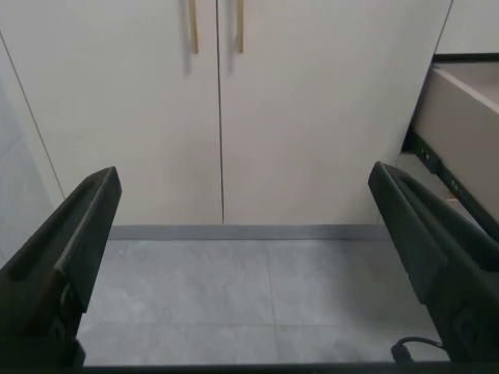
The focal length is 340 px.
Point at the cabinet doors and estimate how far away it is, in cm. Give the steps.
Location: (326, 104)
Edge pixels: (221, 112), (412, 112)
Size in pixels = 412 - 221 = 191 px
Physical size ≈ 39.9 cm
Distance = focal length * physical size / size in pixels = 340 * 39.9 / 191 = 71.0 cm
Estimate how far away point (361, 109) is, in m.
0.70
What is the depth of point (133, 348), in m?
0.76
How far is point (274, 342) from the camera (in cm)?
76.4
